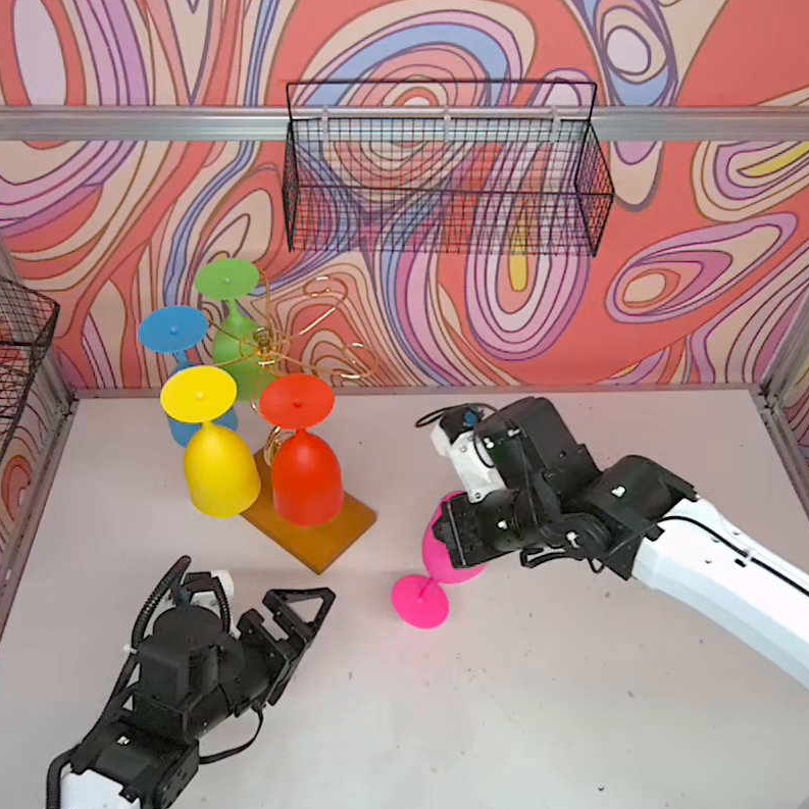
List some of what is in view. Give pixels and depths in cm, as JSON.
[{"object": "red plastic wine glass", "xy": [309, 486], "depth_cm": 84.0}, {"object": "wooden rack base board", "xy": [320, 547], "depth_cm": 102.6}, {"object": "yellow plastic wine glass", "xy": [223, 479], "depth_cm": 84.0}, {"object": "green plastic wine glass", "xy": [237, 345], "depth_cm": 84.1}, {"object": "gold wire glass rack", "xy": [285, 322], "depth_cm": 118.3}, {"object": "blue plastic wine glass", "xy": [178, 331], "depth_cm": 82.4}]
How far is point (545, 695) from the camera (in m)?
0.910
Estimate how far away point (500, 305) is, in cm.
116.9
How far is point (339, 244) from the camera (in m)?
1.087
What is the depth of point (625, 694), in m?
0.909
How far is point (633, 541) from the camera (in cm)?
53.1
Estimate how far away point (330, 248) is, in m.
1.095
